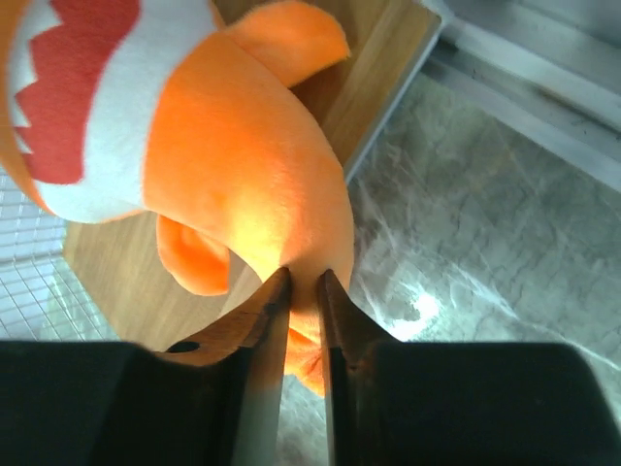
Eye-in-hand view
claw tip to the orange shark toy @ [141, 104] distance	9 cm
